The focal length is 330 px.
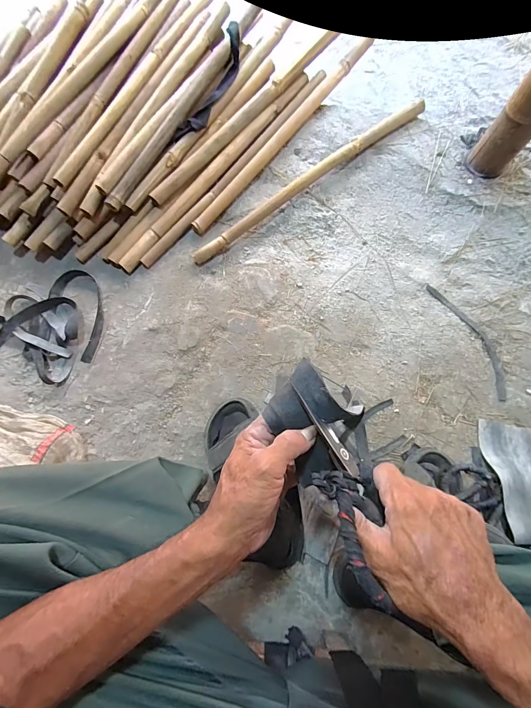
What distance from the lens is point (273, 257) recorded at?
75.9 cm

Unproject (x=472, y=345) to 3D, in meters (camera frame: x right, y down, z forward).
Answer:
(0.425, -0.018, 0.678)

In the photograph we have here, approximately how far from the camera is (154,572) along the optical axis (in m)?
0.256

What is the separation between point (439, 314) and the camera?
694 millimetres

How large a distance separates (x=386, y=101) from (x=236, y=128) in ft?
2.621

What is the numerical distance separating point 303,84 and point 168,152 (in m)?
0.392

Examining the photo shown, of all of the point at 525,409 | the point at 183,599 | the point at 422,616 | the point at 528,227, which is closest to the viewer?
the point at 422,616

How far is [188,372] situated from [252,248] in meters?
0.324

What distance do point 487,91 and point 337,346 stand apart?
128.8 centimetres

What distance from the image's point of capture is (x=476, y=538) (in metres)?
0.259

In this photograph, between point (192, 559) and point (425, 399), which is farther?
point (425, 399)

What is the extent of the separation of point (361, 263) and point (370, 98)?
3.055 ft

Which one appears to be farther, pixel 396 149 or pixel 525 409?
pixel 396 149

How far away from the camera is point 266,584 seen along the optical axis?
577 mm

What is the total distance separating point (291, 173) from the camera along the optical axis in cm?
81.8

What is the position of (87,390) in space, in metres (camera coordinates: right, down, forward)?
(-0.380, 0.078, 0.705)

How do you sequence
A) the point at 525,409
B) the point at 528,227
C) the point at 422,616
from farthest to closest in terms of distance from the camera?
the point at 528,227 → the point at 525,409 → the point at 422,616

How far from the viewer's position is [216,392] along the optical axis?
0.670 meters

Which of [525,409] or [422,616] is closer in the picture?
[422,616]

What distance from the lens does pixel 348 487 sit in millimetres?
284

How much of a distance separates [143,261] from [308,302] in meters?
0.390

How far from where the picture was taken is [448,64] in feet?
4.266

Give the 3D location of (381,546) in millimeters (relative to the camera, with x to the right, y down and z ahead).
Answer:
(92, 152, 260)
